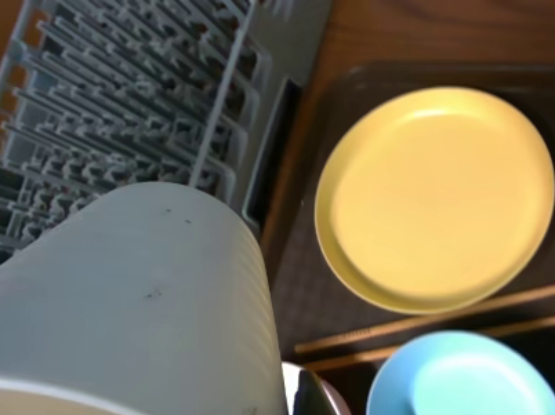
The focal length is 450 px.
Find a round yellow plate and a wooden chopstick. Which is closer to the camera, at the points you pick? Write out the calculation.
Round yellow plate: pixel (436, 195), depth ≈ 36.5 cm
Wooden chopstick: pixel (552, 290), depth ≈ 30.6 cm
Compare the depths: 30.6 < 36.5
Closer to the camera: wooden chopstick
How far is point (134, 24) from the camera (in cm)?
59.6
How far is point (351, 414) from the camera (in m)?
0.363
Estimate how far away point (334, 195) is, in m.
0.410
